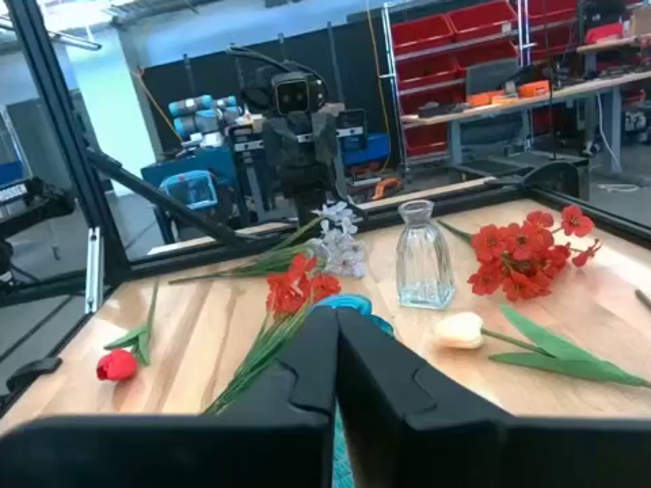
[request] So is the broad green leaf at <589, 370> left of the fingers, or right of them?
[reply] Looks like right.
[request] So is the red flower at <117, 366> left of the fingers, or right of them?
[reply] Looks like left.
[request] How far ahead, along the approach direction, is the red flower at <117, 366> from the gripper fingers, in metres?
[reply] The red flower at <117, 366>: 0.289 metres.
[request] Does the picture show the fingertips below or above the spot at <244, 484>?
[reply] The fingertips appear above the spot at <244, 484> in the picture.
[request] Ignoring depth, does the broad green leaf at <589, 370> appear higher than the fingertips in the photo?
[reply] No.
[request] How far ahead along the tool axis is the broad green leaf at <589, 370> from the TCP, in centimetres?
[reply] 17.9 centimetres along the approach axis.
